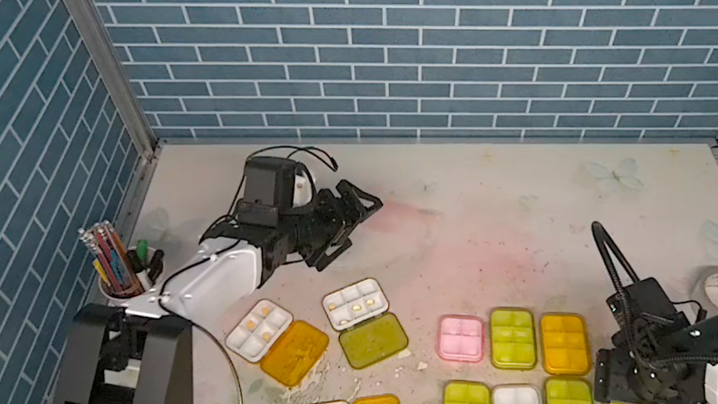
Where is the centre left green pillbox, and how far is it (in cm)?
(369, 332), 97.2 cm
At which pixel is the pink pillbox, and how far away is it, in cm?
(459, 339), 94.9 cm
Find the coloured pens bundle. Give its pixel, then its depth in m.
(124, 270), 0.895 m
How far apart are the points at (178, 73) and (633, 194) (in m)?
0.89
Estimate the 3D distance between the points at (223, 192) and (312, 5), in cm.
39.0
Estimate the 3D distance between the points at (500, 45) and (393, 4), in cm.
20.6
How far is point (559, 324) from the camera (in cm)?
97.0
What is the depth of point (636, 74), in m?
1.15
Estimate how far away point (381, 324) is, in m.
0.97
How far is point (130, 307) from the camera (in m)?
0.52
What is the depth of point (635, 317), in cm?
68.6
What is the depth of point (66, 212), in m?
0.99
